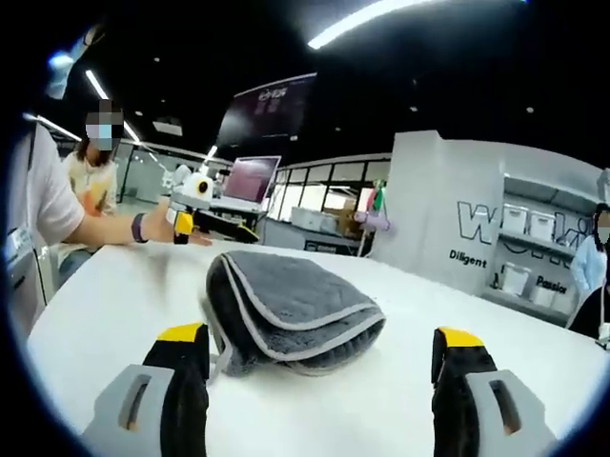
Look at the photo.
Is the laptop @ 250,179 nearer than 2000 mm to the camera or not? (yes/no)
yes
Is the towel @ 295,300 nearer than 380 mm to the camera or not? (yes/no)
yes
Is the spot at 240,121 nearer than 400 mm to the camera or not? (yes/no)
no
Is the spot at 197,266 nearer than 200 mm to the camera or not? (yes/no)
no
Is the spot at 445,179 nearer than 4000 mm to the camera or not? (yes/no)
yes
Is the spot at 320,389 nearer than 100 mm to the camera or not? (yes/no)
no
